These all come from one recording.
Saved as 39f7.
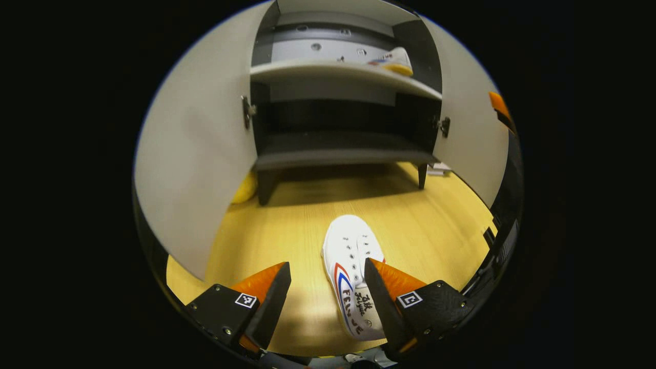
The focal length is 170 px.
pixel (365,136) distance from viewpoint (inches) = 18.0
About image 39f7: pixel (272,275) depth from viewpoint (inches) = 4.4
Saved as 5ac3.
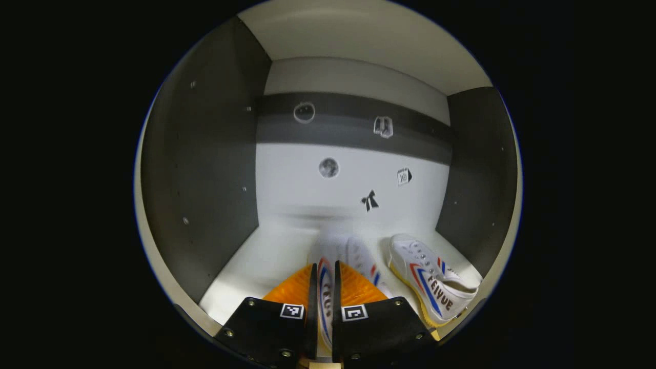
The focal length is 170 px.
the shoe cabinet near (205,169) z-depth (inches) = 6.3
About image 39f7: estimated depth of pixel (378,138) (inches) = 17.6
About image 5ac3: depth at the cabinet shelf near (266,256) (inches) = 9.9
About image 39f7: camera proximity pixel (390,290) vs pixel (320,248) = pixel (390,290)
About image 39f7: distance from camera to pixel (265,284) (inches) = 3.8
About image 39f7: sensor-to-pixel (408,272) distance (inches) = 8.7
